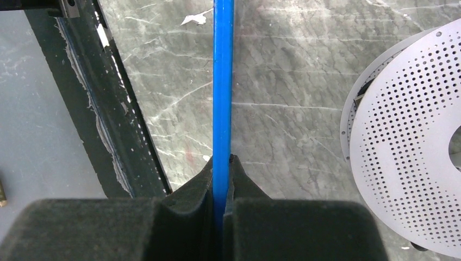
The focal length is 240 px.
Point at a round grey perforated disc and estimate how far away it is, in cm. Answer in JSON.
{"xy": [408, 153], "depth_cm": 19.3}
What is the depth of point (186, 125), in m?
0.321
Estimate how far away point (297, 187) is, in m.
0.297
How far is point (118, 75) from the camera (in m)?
0.333
